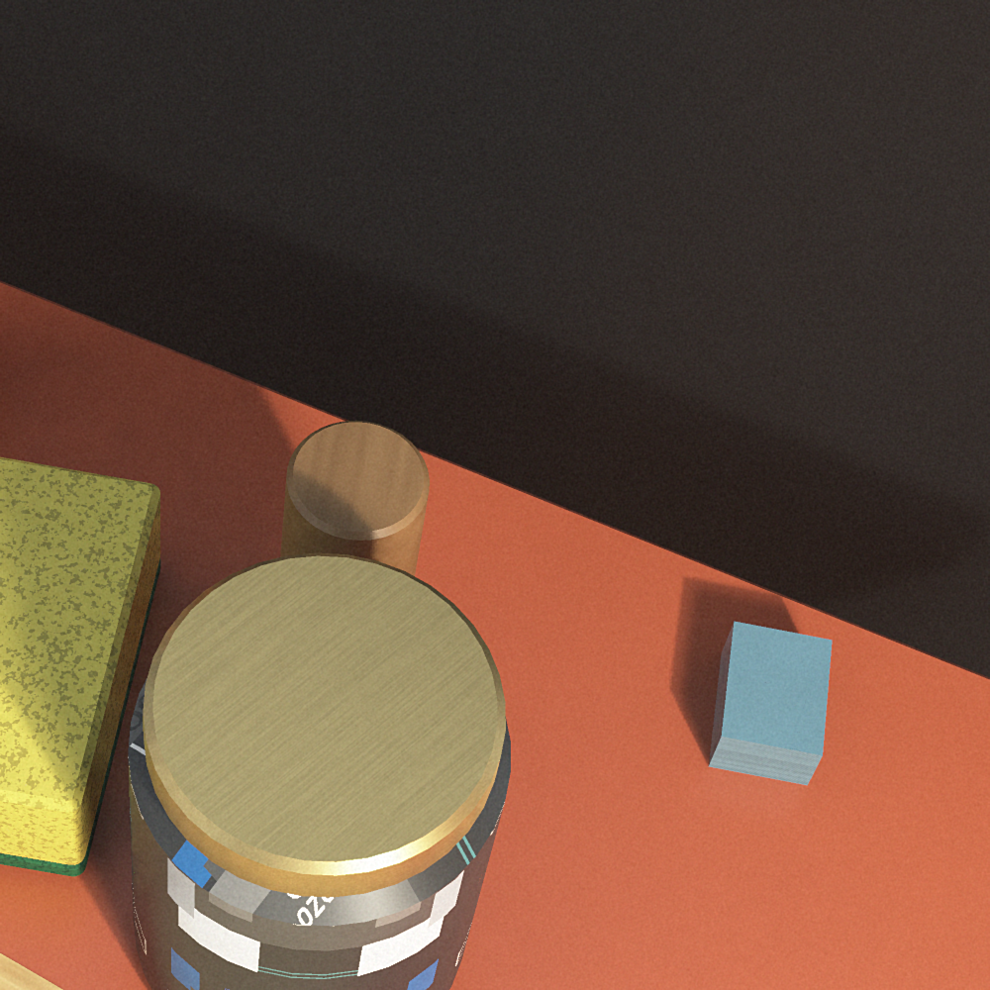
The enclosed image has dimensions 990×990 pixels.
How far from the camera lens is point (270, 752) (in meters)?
0.485

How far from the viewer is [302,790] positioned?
18.93 inches

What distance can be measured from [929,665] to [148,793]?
0.249 m

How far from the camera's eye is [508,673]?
0.636m

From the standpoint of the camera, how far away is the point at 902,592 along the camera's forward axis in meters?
0.949

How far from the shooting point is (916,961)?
0.604 m

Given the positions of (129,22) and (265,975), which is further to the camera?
(129,22)

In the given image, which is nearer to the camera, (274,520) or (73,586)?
(73,586)

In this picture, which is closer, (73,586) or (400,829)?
(400,829)

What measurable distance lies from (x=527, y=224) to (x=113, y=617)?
32.3 cm

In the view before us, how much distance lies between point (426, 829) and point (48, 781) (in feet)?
0.399

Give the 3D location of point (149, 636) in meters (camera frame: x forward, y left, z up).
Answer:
(0.629, 0.092, -0.038)

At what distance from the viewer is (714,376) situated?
0.888 m

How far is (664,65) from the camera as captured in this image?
2.538ft

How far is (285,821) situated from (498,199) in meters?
0.420

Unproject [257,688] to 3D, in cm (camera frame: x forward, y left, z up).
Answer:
(49.2, 4.9, -4.0)

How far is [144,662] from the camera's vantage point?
2.049 feet
